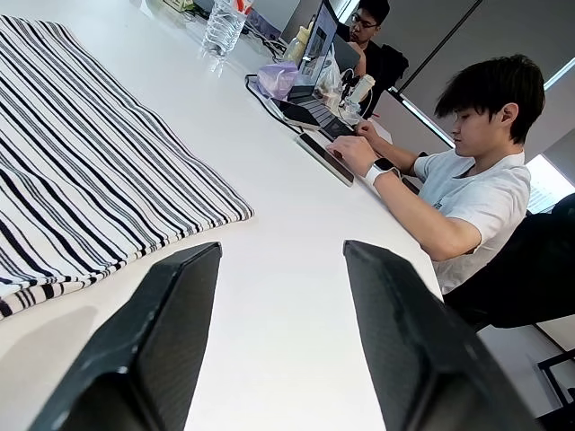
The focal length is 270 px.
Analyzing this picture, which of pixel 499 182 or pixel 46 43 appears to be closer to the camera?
pixel 46 43

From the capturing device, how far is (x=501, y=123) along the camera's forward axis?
668 mm

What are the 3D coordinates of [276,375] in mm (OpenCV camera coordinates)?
(-7, 96, 181)

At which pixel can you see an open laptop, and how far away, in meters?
[322, 40], 0.734 meters

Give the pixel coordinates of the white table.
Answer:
(296,269)

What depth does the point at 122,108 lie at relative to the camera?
0.920 ft

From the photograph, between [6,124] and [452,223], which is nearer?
[6,124]

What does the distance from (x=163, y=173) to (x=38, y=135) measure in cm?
8.8

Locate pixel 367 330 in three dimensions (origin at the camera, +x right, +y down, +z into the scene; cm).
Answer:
(2.4, 2.9, 8.0)

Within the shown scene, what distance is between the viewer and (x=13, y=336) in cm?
12.0

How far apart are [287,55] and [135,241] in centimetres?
82.2

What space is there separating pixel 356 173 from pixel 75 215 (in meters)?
0.526

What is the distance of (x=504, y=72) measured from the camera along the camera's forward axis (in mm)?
644

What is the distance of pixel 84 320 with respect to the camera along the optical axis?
0.140m

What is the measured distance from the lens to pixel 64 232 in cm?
16.1

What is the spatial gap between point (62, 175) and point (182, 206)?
82mm

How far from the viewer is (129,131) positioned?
0.263 m

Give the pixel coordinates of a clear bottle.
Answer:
[222, 29]

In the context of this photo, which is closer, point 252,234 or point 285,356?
point 285,356

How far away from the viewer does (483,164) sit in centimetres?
73.1
